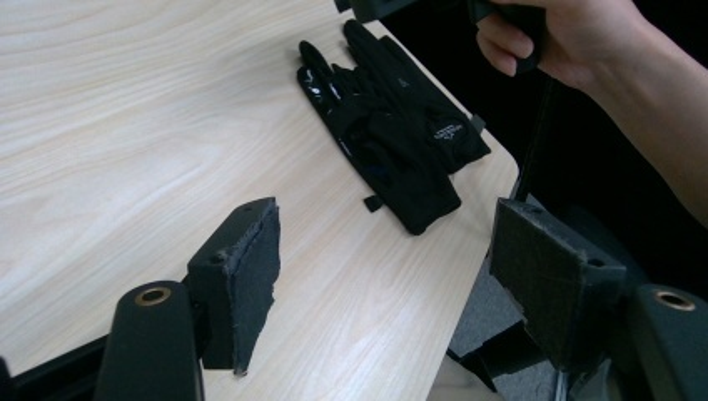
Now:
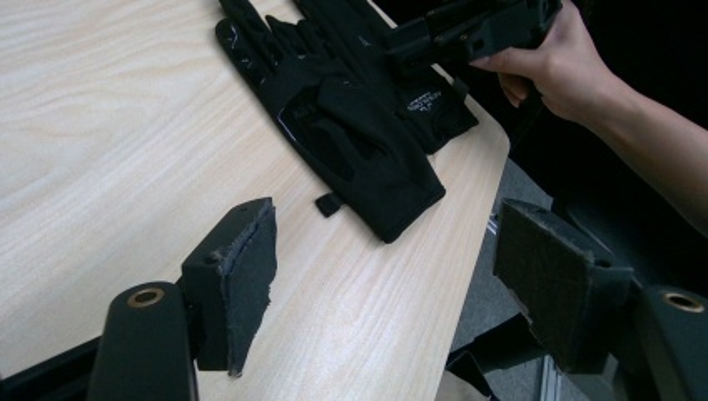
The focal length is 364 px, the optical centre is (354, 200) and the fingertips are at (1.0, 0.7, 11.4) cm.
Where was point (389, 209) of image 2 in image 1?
[417, 211]
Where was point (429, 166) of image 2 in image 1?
[449, 182]
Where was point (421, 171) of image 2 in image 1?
[442, 185]
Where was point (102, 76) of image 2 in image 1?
[226, 104]
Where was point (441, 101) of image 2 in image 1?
[462, 132]
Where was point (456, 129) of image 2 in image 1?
[472, 155]
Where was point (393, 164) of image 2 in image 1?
[421, 178]
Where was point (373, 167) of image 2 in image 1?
[406, 179]
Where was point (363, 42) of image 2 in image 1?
[402, 83]
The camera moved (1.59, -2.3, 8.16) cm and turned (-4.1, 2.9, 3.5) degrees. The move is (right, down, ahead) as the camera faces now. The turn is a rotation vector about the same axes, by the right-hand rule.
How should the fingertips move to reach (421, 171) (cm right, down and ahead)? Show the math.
Same point in image 1: (442, 185)
Lens distortion: small
Corrected for the turn = (442, 185) rotated by (4.1, -2.9, -3.5) degrees = (421, 154)
Parallax in y = 154 - 171 = -17 px
Pixels from centre = 154 - 200 = -46 px
Depth = (focal length * move down - pixels from centre * move ahead) / parallax = (364 * (-2.3) - (-46) * 8.16) / (-17) = (-837.2 - (-375.36)) / (-17) = -461.84 / (-17) = 27.2 cm
Right of the camera = (x - centre x) * depth / focal length = (421 - 354) * 27.2 / 364 = 5.0 cm
Down from the camera = (y - centre y) * depth / focal length = (171 - 200) * 27.2 / 364 = -2.2 cm
From the fingertips = (right, down, depth) - fingertips = (5.0, -2.2, 27.2) - (1.0, 0.7, 11.4) = (4.0, -2.9, 15.8) cm
Between the fingers? no
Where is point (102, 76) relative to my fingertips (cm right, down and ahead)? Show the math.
Same point in image 1: (226, 104)
Lens distortion: small
Corrected for the turn = (226, 104) rotated by (4.1, -2.9, -3.5) degrees = (195, 82)
Parallax in x = 195 - 102 = 93 px
Pixels from centre = 195 - 354 = -159 px
Depth = (focal length * move right - pixels from centre * move ahead) / parallax = (364 * 1.59 - (-159) * 8.16) / 93 = (578.76 - (-1297.44)) / 93 = 1876.2 / 93 = 20.2 cm
Right of the camera ≈ -14.1 cm
Down from the camera ≈ -7.0 cm
From the fingertips = (right, down, depth) - fingertips = (-14.1, -7.0, 20.2) - (1.0, 0.7, 11.4) = (-15.1, -7.7, 8.8) cm
Between the fingers? no
